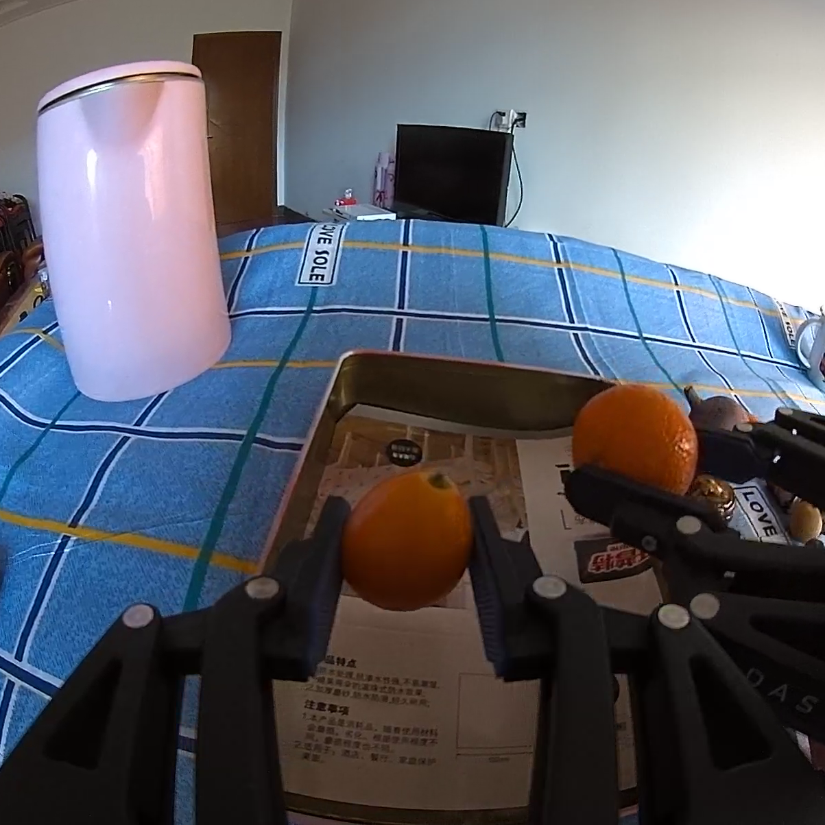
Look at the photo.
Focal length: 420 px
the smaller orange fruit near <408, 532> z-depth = 9 centimetres
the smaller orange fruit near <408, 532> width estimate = 3 centimetres
